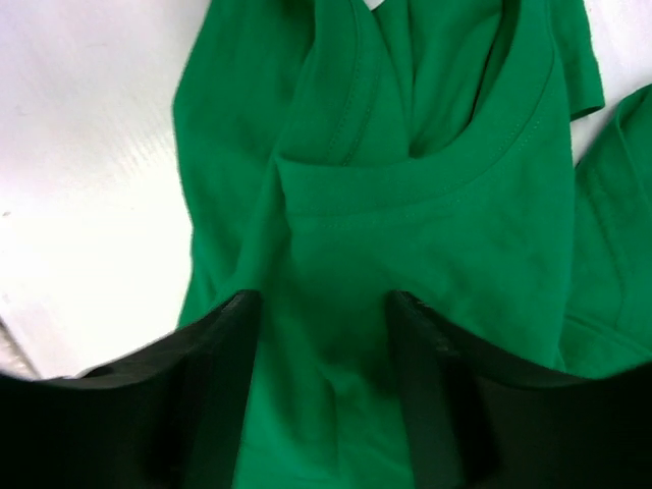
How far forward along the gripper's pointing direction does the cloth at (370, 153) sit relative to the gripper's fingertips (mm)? 46 millimeters
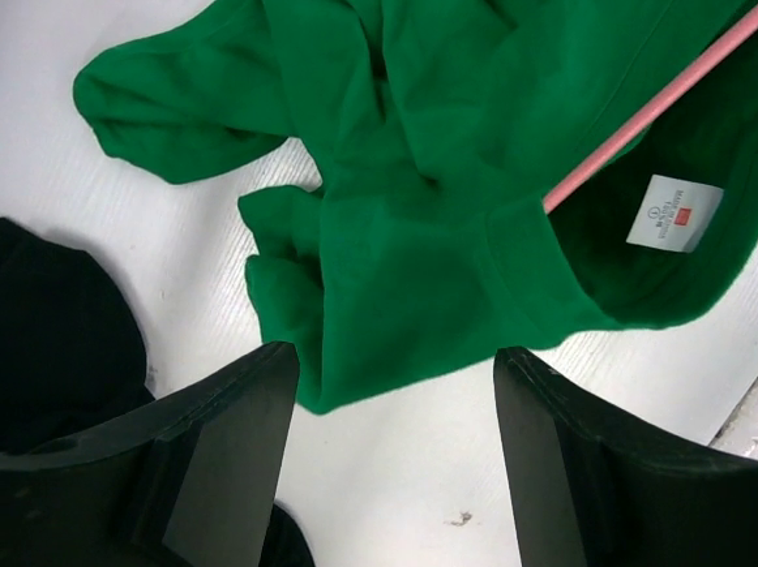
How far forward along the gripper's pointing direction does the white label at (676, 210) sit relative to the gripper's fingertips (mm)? 81 millimeters
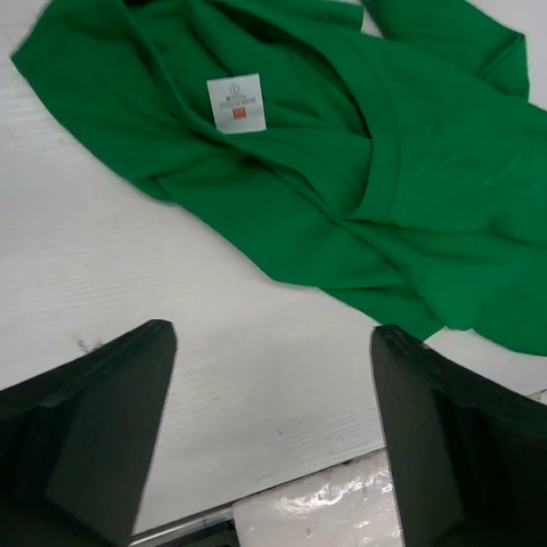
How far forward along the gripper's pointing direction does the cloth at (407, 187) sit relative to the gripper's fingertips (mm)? 135 millimeters
